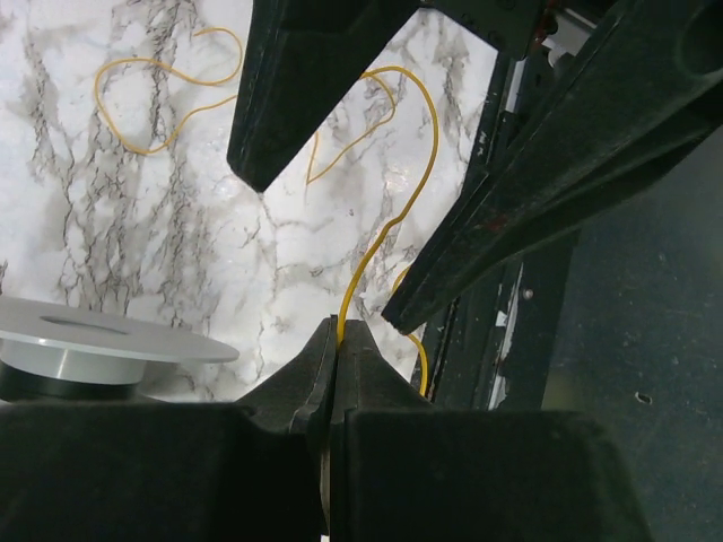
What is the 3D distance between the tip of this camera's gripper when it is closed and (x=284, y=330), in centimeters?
28.4

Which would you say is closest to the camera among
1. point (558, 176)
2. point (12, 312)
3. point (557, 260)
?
point (558, 176)

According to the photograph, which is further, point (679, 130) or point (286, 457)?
point (679, 130)

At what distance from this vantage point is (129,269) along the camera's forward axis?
391 mm

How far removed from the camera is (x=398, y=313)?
4.13 inches

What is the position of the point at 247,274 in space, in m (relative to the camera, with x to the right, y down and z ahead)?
(-0.110, -0.001, 0.417)

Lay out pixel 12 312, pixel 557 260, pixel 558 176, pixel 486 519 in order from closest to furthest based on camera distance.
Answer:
pixel 486 519 → pixel 558 176 → pixel 12 312 → pixel 557 260

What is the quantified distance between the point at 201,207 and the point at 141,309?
10.7 centimetres

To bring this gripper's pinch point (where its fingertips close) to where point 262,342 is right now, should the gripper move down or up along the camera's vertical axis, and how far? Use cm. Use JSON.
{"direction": "down", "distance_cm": 4.4}

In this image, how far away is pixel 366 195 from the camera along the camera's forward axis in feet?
1.478

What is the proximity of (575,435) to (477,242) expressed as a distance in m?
0.059

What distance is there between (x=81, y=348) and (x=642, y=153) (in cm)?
23.1

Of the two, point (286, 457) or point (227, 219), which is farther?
point (227, 219)

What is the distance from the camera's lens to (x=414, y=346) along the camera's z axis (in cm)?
45.3

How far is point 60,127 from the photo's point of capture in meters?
0.384

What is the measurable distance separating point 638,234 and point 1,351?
61.7cm

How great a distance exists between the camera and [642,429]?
0.513 metres

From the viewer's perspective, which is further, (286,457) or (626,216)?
(626,216)

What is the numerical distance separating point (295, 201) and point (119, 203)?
0.515 ft

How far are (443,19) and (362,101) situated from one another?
14.0 cm

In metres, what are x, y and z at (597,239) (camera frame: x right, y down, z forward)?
(0.272, -0.043, 0.514)

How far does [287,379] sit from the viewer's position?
3.69 inches

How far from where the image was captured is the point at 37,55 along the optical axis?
1.257 feet

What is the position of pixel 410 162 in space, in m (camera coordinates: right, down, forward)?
(0.048, -0.120, 0.465)

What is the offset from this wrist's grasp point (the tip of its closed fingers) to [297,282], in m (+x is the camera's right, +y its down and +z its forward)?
(-0.058, -0.012, 0.279)

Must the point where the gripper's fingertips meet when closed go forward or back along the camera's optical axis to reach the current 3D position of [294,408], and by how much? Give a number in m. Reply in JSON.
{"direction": "back", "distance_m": 0.071}

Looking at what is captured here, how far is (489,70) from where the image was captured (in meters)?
0.496
